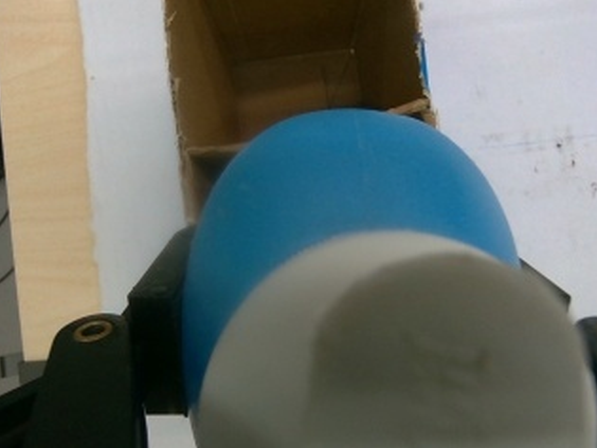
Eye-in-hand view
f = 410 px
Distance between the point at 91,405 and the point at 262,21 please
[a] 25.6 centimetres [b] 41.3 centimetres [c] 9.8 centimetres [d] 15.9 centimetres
a
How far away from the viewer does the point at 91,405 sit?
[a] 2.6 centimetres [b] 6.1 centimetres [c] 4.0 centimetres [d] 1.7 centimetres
b
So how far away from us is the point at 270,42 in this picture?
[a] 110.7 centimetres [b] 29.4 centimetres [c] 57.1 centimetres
b
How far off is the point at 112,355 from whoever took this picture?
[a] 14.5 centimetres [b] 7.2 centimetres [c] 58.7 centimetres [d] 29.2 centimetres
b
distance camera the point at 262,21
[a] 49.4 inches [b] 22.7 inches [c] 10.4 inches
c
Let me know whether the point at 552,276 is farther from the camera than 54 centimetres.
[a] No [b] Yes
a
